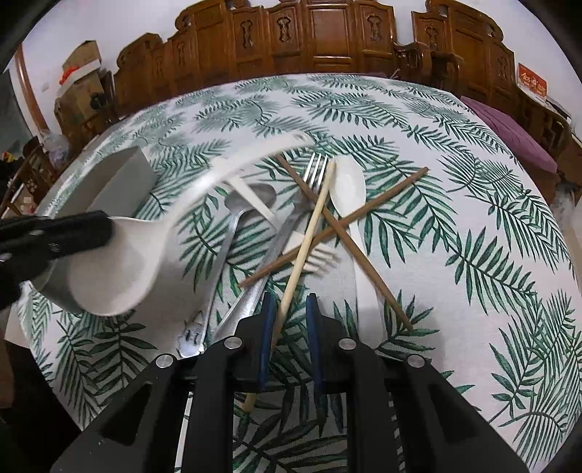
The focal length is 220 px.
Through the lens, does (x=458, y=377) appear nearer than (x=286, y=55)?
Yes

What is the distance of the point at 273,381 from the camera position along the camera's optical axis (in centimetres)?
11.0

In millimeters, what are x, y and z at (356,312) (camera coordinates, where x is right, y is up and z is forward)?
(40, -41, 128)

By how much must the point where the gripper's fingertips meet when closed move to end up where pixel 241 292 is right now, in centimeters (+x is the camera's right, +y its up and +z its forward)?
(-3.3, 0.5, 1.6)

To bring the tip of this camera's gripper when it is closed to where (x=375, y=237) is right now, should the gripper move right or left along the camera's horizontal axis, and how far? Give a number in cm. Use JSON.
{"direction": "right", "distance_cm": 6.2}

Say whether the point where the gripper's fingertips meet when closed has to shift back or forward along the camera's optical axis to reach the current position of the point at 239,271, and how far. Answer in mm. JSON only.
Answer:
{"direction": "forward", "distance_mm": 26}

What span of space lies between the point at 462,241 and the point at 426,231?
0.117 ft

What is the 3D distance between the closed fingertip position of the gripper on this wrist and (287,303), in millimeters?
4

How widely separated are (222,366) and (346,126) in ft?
0.991

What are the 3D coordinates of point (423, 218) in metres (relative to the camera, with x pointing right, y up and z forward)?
(0.112, 0.022, 0.162)

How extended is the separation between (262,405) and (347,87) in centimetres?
54.0

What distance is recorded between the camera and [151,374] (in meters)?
0.055

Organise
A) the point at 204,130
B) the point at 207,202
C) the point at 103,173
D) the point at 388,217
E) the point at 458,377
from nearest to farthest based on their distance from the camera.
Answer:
the point at 458,377 < the point at 388,217 < the point at 207,202 < the point at 103,173 < the point at 204,130

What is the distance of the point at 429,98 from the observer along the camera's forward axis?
0.354 m

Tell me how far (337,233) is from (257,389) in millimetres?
118

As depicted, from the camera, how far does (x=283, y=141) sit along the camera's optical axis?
0.395ft

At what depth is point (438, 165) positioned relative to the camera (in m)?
0.203

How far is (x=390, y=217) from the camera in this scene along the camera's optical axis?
0.167 metres

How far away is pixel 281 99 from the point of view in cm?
36.3

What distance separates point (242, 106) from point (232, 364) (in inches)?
17.22

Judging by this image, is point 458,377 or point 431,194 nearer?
point 458,377

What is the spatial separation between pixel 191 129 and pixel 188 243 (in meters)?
0.281

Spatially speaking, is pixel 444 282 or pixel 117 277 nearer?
pixel 117 277

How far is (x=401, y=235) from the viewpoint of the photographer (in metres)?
0.156

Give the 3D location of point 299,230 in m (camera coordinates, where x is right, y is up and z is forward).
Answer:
(0.008, 0.012, 0.171)

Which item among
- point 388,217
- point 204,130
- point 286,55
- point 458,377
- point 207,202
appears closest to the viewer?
point 458,377

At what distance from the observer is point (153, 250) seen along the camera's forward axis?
0.105 meters
